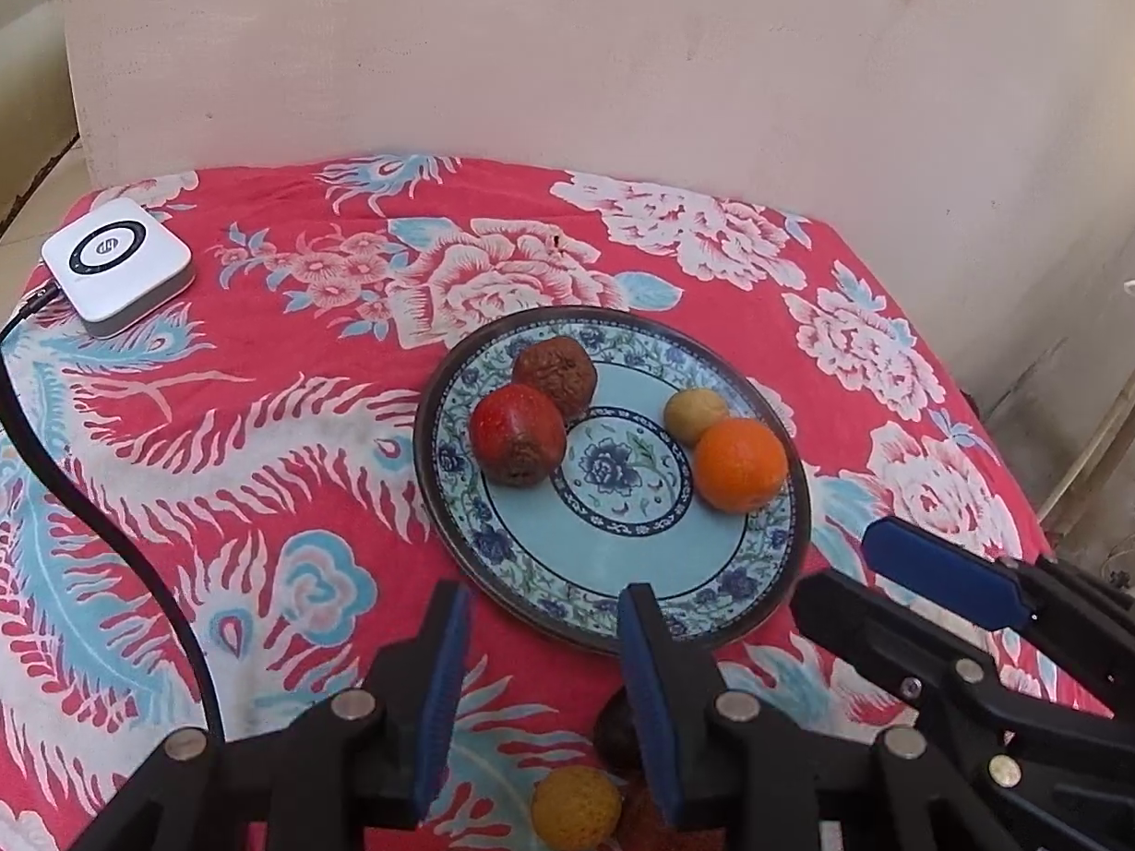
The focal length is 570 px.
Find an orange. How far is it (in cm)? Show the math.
Pixel: (739, 457)
Edge pixels: (741, 418), (741, 512)
Apparent span = 512 - 418 = 94 px
Actual span ~ 3.3 cm
Distance = focal length * actual span / apparent span = 570 * 3.3 / 94 = 20.0 cm
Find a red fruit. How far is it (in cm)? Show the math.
Pixel: (519, 440)
Edge pixels: (495, 390), (541, 481)
Apparent span = sqrt((541 - 495)**2 + (481 - 390)**2) = 102 px
Actual span ~ 3.2 cm
Distance = focal length * actual span / apparent span = 570 * 3.2 / 102 = 17.9 cm
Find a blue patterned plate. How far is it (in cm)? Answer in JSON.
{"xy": [621, 515], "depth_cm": 19.3}
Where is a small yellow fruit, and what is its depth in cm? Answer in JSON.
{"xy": [575, 803], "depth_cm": 11.9}
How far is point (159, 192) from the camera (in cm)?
24.7
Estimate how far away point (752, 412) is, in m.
0.227
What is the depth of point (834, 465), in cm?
23.7
